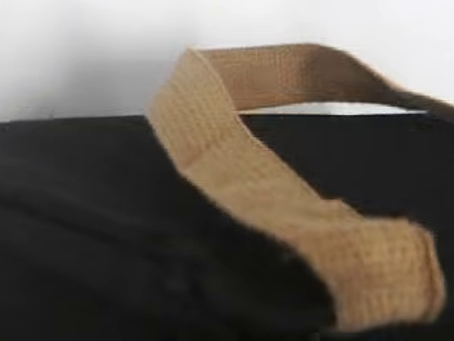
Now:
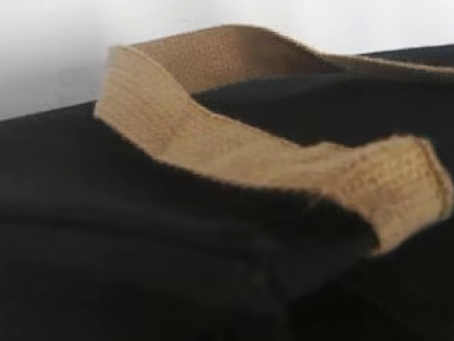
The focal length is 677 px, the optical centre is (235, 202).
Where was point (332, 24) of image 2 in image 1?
[445, 77]
